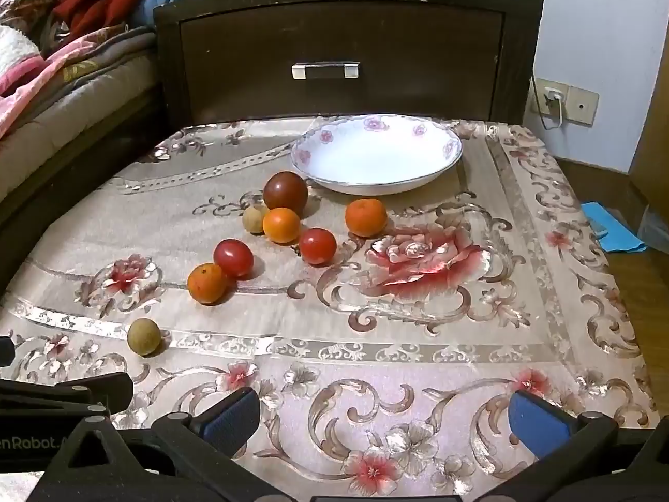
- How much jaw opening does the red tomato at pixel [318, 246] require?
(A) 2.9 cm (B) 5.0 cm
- A
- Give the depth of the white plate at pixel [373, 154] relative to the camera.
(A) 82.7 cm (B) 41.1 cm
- B
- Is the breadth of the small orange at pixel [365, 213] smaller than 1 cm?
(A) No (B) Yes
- A
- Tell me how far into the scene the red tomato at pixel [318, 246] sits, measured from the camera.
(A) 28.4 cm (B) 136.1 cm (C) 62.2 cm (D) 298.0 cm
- A
